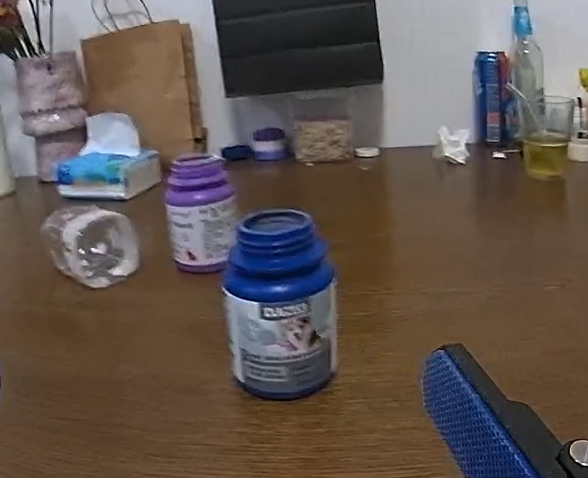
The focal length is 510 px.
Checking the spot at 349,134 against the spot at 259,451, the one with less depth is the spot at 259,451.
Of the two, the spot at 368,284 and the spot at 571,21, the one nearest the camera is the spot at 368,284.
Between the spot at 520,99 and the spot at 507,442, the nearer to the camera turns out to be the spot at 507,442.
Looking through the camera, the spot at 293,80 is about 76.2 cm away.
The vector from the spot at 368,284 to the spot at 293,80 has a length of 44.7 cm.
